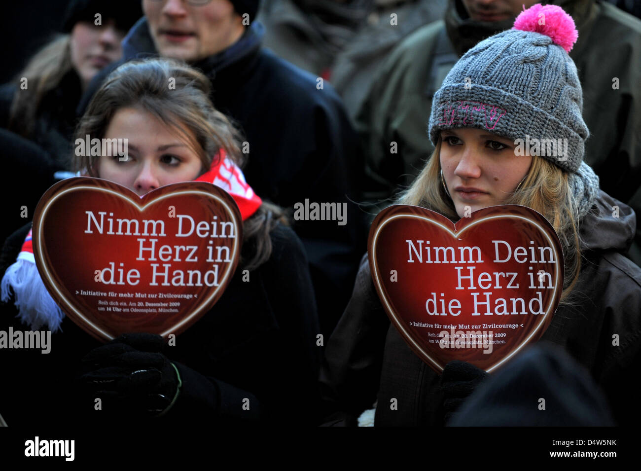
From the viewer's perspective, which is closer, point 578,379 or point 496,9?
point 578,379

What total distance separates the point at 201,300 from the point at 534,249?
38.6 inches

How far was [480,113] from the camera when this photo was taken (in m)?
2.14

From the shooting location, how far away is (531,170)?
85.0 inches

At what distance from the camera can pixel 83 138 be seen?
2.58m

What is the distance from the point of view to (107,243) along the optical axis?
2.21 metres

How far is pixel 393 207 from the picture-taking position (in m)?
2.11

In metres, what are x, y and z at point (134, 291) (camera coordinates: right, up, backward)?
(-0.55, -0.17, -2.20)

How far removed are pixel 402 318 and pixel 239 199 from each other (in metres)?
0.71

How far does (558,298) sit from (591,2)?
1.53 meters

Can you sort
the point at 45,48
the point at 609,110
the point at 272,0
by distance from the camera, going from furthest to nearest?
the point at 272,0
the point at 45,48
the point at 609,110

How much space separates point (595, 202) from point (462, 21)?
3.75 ft

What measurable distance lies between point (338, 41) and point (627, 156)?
2765 mm

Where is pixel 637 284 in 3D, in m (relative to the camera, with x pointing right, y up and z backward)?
(0.88, -0.14, -2.07)

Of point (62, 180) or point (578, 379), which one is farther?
point (62, 180)

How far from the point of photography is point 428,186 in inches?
93.1

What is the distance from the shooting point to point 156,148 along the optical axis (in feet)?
7.88

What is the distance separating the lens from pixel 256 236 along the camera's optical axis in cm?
250

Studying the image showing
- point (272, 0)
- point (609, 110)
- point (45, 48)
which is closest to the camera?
point (609, 110)

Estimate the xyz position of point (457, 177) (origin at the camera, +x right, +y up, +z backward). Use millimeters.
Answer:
(403, 171, -2182)

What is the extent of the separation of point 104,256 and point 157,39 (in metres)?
1.46

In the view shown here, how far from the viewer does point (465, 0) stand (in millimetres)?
3031

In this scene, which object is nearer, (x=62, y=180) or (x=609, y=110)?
(x=62, y=180)
